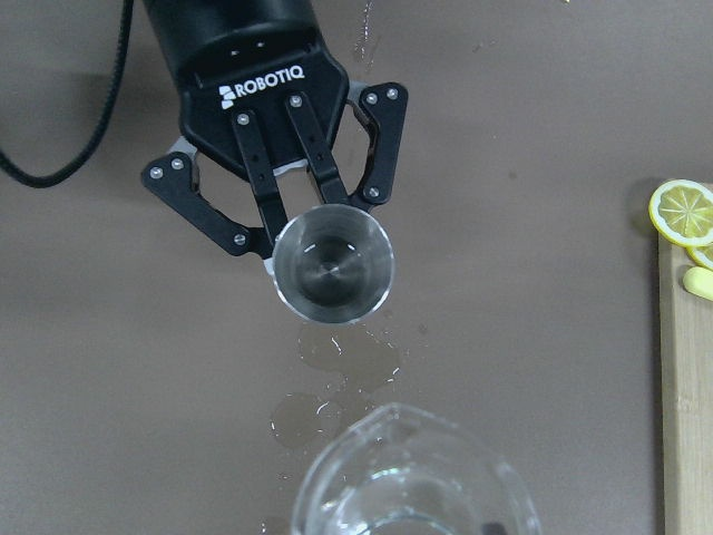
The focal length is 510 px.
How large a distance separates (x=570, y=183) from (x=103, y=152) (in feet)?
1.304

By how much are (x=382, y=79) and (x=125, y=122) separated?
22.3 cm

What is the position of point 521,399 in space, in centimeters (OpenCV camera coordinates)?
(13.0, 10.6, 40.7)

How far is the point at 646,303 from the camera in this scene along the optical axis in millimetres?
432

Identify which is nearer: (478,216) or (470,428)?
(470,428)

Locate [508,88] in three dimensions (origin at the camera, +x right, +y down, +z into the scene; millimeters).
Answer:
(136, -160, 466)

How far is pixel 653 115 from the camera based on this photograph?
0.471 meters

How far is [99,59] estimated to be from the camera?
44.1 centimetres

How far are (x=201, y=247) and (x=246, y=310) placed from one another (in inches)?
2.48

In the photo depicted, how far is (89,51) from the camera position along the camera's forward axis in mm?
441

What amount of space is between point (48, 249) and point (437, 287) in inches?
12.19

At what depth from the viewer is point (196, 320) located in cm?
40.1

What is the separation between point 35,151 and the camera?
0.419 meters

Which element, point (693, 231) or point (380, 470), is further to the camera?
point (693, 231)

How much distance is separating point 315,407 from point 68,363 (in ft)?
0.618

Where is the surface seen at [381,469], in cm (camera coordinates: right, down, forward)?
(1.8, 15.3, 38.7)

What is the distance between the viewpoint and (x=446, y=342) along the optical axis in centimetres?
41.3

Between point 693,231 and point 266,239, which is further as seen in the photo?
point 693,231

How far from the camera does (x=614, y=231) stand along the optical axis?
17.48 inches

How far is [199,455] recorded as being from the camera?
1.247 feet

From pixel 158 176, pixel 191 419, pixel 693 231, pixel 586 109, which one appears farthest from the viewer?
pixel 586 109

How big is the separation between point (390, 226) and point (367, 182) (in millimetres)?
185

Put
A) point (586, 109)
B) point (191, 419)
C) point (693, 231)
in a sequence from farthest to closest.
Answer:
point (586, 109) → point (693, 231) → point (191, 419)
